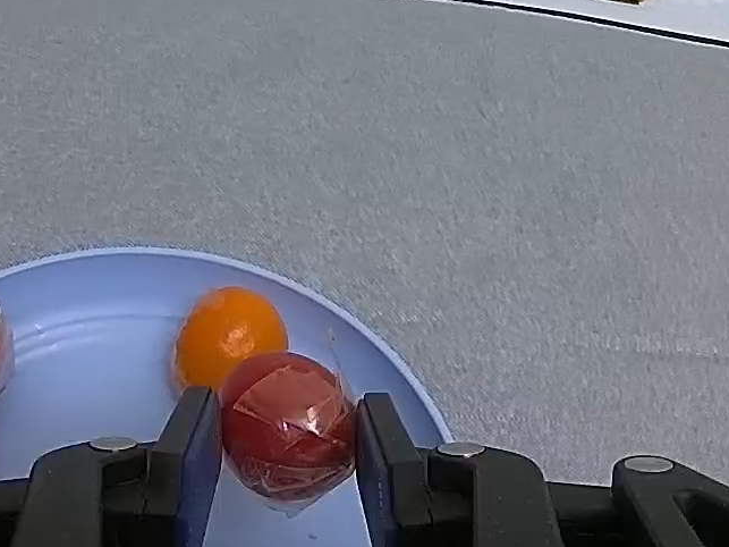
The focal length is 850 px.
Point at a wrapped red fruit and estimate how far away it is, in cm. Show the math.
Pixel: (289, 434)
Endpoints: (286, 350), (286, 507)
Apparent size = 507 − 350 = 157 px
Physical size ≈ 2.8 cm
Depth = focal length × physical size / apparent size = 850 × 2.8 / 157 = 15.2 cm
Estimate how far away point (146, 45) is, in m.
0.399
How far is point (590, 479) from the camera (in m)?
0.251
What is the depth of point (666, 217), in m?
0.333
